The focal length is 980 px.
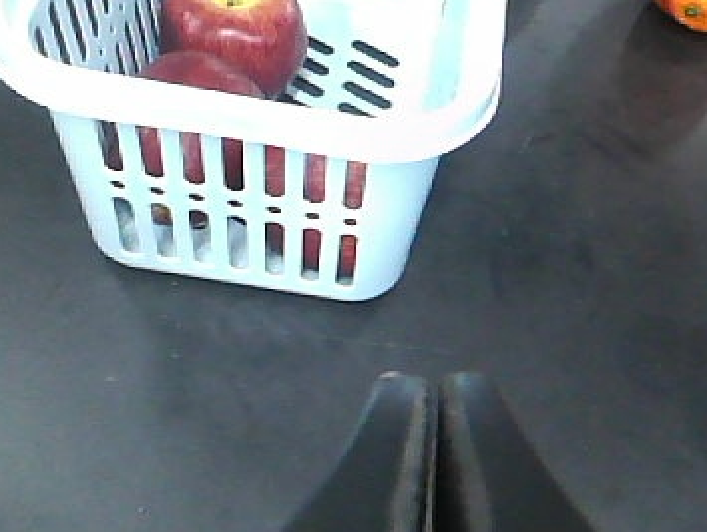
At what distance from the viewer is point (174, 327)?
477 millimetres

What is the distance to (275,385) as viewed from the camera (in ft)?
1.52

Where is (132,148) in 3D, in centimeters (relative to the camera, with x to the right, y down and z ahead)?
(-8.9, -4.8, 40.5)

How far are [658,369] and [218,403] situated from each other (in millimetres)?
212

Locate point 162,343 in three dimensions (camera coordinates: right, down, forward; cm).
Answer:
(-8.8, 3.6, 47.2)

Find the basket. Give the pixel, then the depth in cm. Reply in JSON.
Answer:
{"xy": [401, 136], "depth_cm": 35.4}

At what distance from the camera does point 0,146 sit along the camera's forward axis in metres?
0.53

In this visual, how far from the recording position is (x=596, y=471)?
447 mm

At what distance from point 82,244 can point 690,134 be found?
1.145ft

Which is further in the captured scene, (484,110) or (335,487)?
(484,110)

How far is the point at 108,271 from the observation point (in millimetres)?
493

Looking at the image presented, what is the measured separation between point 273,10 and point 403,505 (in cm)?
45.1

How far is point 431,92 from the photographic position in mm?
541

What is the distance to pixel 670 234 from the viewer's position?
53.1cm

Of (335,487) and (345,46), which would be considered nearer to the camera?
(335,487)

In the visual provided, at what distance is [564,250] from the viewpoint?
51.9 cm

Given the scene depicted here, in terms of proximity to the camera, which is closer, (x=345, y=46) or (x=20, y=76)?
(x=20, y=76)

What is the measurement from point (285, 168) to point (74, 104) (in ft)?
0.28
